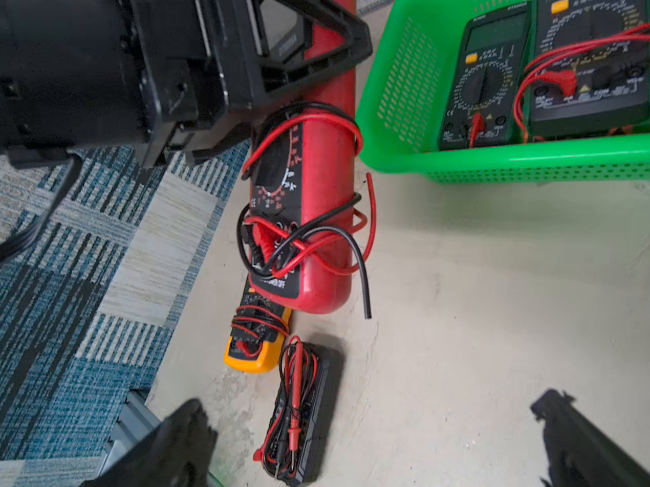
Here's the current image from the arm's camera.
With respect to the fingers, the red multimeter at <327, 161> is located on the left.
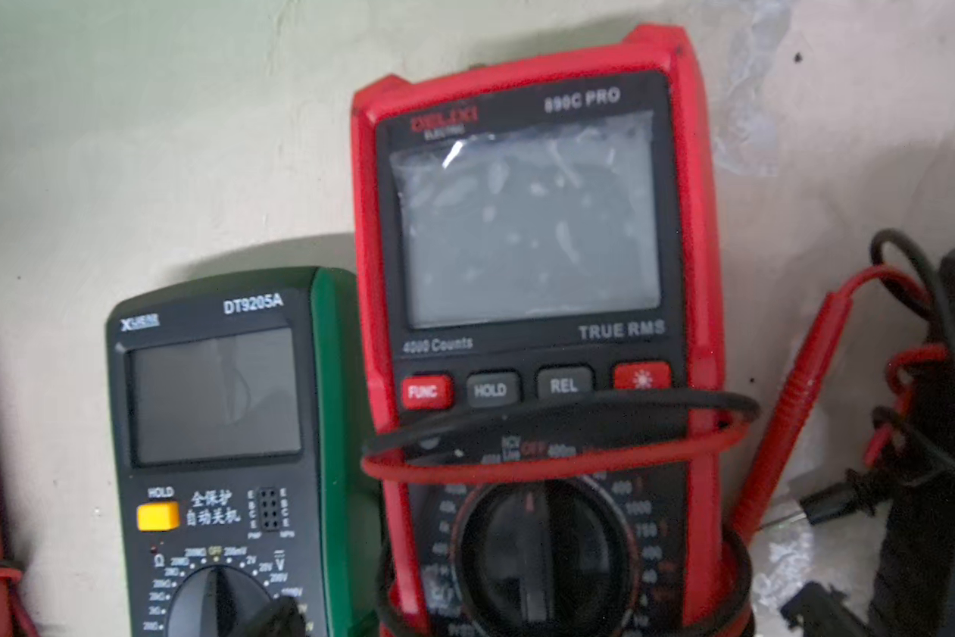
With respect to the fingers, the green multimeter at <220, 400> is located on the left.
